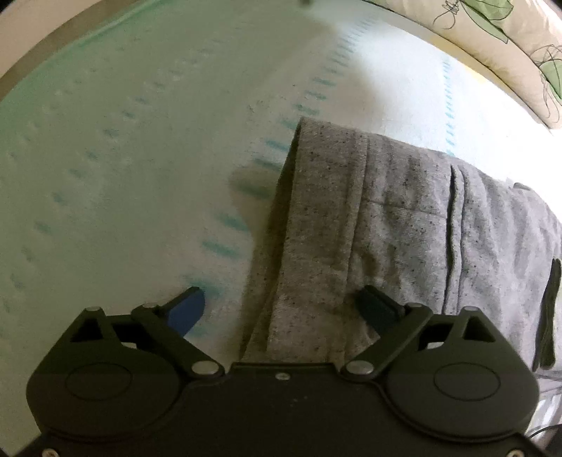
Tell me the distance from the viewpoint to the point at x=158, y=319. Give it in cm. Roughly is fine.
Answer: 8 centimetres
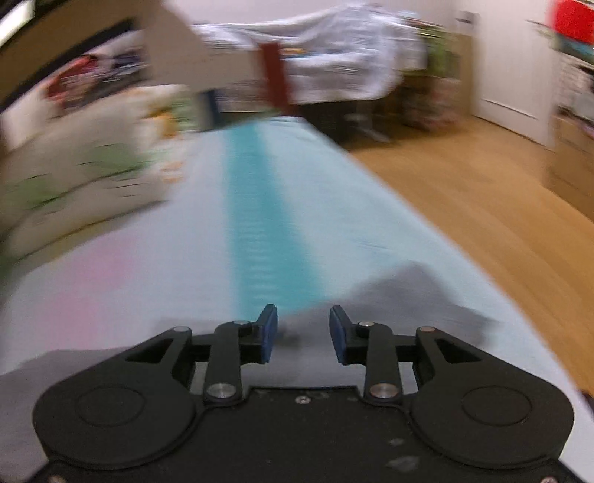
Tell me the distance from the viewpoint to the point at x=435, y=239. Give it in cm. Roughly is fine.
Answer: 34 centimetres
